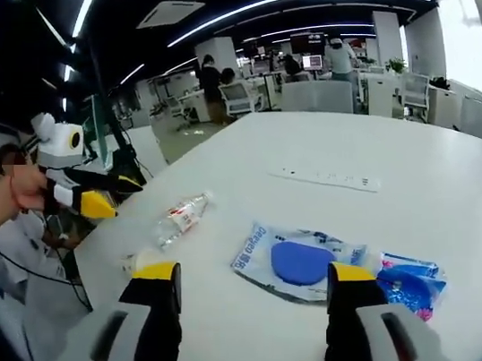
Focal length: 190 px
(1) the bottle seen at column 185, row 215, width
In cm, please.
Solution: 5.7 cm wide.
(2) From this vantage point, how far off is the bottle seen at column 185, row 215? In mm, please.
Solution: Estimated at 384 mm.
